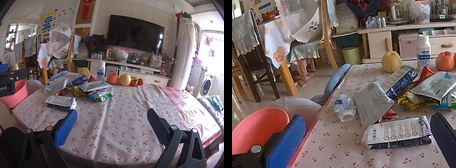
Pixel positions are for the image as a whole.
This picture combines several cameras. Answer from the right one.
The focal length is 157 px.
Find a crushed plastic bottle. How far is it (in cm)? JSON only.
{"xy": [344, 106], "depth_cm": 41.8}
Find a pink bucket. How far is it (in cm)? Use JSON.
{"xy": [258, 129], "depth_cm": 37.4}
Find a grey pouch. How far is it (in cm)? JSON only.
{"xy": [372, 101], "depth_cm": 39.0}
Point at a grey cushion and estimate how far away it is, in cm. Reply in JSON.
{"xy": [298, 106], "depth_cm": 47.9}
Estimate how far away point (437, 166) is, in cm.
22.6
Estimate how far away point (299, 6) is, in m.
1.364
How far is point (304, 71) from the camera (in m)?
1.773
